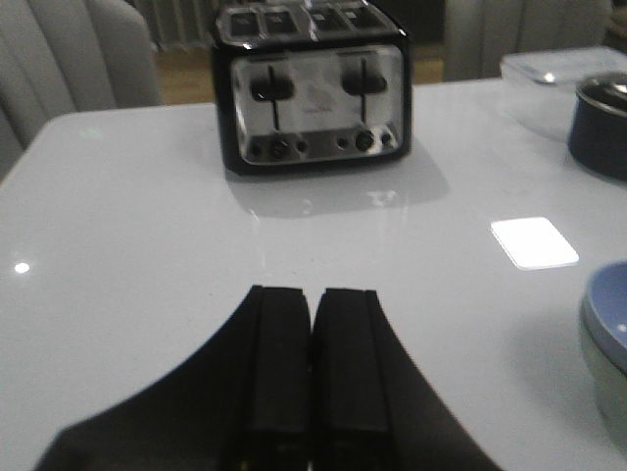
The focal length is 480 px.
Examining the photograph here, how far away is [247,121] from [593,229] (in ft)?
1.394

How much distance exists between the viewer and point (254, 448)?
0.072m

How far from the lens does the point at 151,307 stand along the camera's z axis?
18.22 inches

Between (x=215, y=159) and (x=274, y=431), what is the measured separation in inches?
26.41

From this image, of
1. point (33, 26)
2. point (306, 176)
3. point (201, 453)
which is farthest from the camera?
point (33, 26)

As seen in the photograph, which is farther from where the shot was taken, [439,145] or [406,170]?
[439,145]

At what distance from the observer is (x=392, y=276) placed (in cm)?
48.8

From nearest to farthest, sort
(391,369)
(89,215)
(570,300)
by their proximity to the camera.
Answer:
(391,369) → (570,300) → (89,215)

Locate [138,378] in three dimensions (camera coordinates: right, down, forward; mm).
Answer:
(-143, 134, 394)

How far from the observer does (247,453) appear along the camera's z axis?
0.072 metres

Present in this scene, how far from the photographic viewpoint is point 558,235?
0.539m

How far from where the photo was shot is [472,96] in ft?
2.922

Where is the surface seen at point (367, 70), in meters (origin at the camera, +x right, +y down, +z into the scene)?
(0.067, -0.178, 0.598)

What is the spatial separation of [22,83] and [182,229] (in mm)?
1014

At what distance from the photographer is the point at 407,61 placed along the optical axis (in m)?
0.597

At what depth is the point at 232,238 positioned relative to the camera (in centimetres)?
55.2

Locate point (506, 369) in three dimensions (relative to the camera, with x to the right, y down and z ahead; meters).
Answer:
(0.155, 0.125, 0.391)

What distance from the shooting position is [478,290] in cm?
46.6

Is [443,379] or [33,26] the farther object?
[33,26]

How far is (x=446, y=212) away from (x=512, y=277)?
0.126m

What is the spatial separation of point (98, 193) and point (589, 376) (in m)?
0.591

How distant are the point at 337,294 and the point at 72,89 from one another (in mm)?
1578
